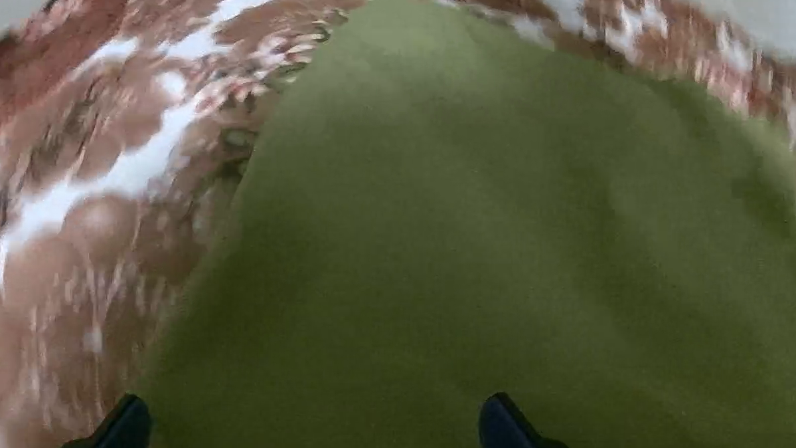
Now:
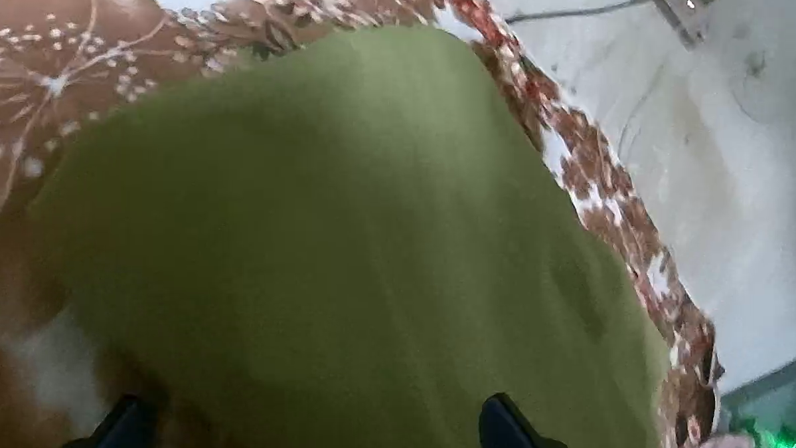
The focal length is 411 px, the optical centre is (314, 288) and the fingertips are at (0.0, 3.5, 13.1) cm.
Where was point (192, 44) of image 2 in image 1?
[172, 218]
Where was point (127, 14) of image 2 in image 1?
[108, 229]
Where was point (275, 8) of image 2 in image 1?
[222, 110]
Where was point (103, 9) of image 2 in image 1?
[89, 239]
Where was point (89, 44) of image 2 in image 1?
[98, 283]
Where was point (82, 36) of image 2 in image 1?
[88, 279]
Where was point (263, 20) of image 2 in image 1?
[218, 133]
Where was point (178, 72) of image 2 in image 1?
[177, 256]
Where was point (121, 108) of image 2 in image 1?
[154, 328]
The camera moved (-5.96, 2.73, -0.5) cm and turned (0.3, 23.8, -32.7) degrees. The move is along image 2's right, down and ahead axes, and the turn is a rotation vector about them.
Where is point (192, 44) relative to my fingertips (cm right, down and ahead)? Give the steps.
In image 1: (172, 218)
Lens distortion: too large to triangulate
Depth ≈ 18.3 cm
Right of the camera ≈ -6.4 cm
Down from the camera ≈ -12.9 cm
Offset = (right, down, depth) − fingertips = (-6.4, -12.9, 18.3) − (0.0, 3.5, 13.1) = (-6.4, -16.4, 5.2) cm
Between the fingers? no
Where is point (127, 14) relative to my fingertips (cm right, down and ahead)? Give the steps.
In image 1: (108, 229)
Lens distortion: too large to triangulate
Depth ≈ 16.5 cm
Right of the camera ≈ -9.9 cm
Down from the camera ≈ -14.5 cm
Offset = (right, down, depth) − fingertips = (-9.9, -14.5, 16.5) − (0.0, 3.5, 13.1) = (-9.9, -18.0, 3.4) cm
Between the fingers? no
